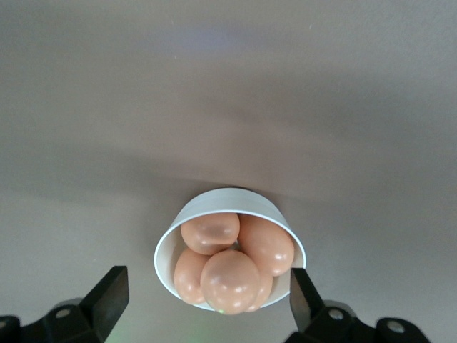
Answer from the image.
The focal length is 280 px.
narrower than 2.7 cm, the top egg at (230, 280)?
no

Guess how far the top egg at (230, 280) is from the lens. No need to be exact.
18 cm

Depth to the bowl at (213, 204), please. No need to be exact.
20 cm

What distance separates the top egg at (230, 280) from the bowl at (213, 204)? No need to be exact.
5 cm

